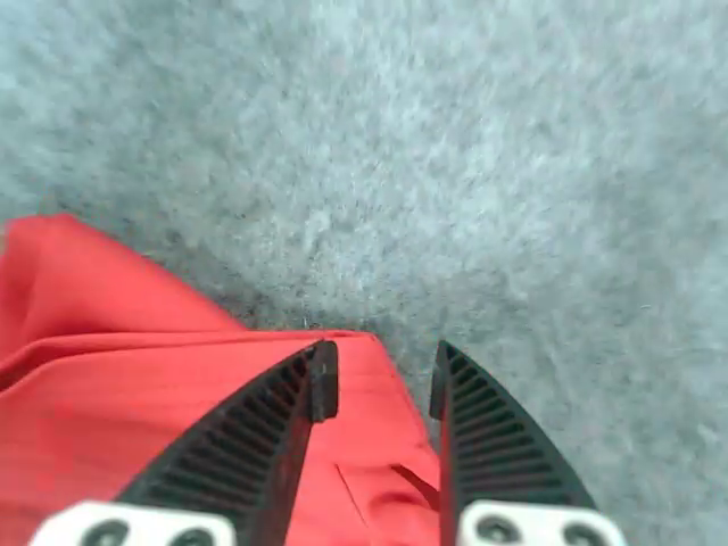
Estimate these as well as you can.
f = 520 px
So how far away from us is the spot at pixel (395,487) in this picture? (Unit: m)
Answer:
0.158 meters.
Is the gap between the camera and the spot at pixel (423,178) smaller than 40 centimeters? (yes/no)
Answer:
Yes.
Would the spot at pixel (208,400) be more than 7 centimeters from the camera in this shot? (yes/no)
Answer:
Yes.
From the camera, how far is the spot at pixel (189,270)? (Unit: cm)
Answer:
16.4 centimeters.
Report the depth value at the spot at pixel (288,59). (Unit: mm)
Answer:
155 millimeters.
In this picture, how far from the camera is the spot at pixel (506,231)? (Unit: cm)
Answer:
16.4 centimeters.
